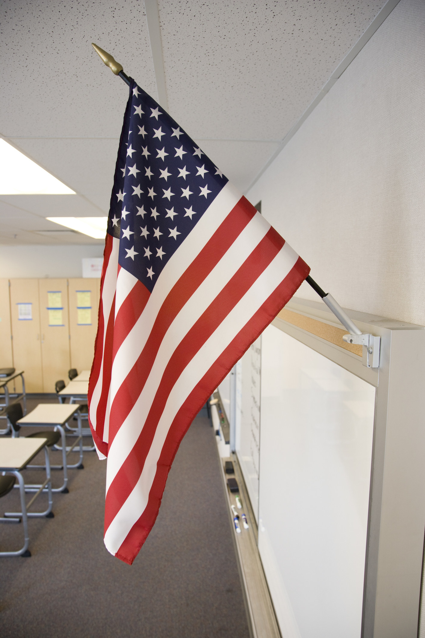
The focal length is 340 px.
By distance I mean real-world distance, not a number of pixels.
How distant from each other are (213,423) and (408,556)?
179 inches

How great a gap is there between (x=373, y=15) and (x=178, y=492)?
412 centimetres

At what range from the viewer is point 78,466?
4449 mm

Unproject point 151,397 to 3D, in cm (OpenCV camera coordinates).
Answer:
(-15, 19, 83)

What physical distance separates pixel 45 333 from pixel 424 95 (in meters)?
7.01

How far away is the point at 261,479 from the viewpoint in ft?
6.34

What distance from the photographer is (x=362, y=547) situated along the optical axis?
0.76 meters

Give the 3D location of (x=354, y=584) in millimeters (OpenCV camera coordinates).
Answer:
(337, 631, 803)

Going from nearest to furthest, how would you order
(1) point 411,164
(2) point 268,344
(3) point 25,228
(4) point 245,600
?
(1) point 411,164
(2) point 268,344
(4) point 245,600
(3) point 25,228

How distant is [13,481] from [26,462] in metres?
0.25

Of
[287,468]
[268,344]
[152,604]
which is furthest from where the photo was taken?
[152,604]

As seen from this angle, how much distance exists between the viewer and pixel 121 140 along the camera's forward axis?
0.84 meters

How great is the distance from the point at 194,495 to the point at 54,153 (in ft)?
11.7

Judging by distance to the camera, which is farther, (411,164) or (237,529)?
(237,529)

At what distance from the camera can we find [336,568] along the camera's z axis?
3.00ft

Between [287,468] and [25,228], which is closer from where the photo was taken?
[287,468]

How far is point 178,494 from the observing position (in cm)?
379

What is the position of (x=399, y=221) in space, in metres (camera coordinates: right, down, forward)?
(0.40, -0.21, 0.72)

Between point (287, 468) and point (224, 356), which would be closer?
point (224, 356)

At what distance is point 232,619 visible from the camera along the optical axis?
2.41 m

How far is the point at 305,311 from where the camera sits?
42.3 inches

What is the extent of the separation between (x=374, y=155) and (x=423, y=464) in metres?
0.69

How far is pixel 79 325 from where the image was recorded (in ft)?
21.6
